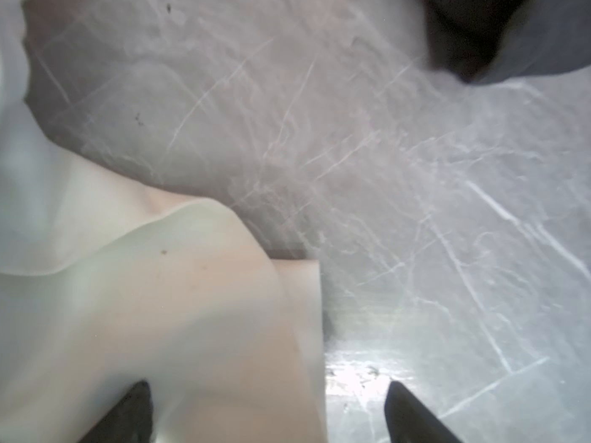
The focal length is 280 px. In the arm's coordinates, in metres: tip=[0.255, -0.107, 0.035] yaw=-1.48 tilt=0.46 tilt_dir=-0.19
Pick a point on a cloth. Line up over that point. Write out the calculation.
Cloth: pixel (137, 295)
Going straight down, the gripper lands at: (261, 365)
Offset right in the image ≈ -0.044 m
Offset up in the image ≈ 0.032 m
Image right, in the arm's axes = (cos(yaw), sin(yaw)) = (cos(-1.48), sin(-1.48)) = (0.091, -0.996)
Image up, in the arm's axes = (-sin(yaw), cos(yaw)) = (0.996, 0.091)
Move = offset right * image right + offset up * image up = -0.044 * (0.091, -0.996) + 0.032 * (0.996, 0.091) = (0.028, 0.047) m
Goal = tip + move = (0.255, -0.107) + (0.028, 0.047) = (0.283, -0.060) m
Distance to move = sqrt(0.028^2 + 0.047^2) = 0.055 m
Lined up before moving (within 0.02 m)? 0.055 >= 0.02, so no
